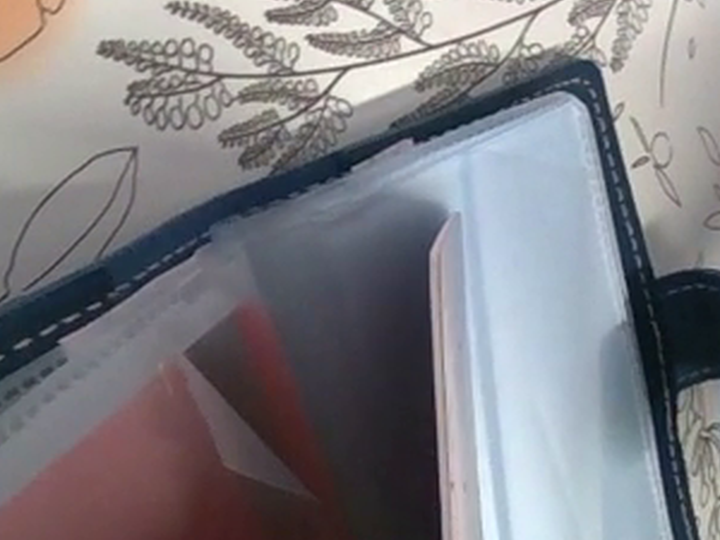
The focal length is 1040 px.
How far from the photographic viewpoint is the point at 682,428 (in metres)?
0.19

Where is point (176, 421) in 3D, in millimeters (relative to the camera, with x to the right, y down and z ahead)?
(-18, 15, 104)

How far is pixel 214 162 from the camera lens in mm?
121

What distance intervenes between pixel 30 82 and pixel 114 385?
0.104ft

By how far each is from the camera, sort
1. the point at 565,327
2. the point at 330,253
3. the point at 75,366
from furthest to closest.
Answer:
the point at 565,327
the point at 330,253
the point at 75,366

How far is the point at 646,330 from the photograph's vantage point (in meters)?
0.17

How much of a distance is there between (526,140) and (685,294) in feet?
0.15

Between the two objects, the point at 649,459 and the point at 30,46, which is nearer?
the point at 30,46

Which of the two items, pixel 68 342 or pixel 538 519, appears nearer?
pixel 68 342

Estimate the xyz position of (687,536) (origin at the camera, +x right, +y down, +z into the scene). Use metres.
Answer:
(0.058, 0.047, 0.178)

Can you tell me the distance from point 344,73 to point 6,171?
0.155ft

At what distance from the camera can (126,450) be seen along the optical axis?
0.10 meters

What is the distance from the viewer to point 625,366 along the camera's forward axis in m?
0.16

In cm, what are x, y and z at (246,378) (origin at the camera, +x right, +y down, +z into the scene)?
(-1.2, 1.2, 11.2)

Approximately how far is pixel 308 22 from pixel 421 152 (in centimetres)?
2.1

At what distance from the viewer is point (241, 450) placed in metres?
0.11

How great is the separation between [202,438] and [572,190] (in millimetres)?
72

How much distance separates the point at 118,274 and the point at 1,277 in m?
0.01

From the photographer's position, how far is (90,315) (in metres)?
0.10

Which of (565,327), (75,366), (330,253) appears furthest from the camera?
(565,327)

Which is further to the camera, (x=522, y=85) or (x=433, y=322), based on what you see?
(x=522, y=85)

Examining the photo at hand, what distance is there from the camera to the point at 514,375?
0.458 feet

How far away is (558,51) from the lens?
166mm
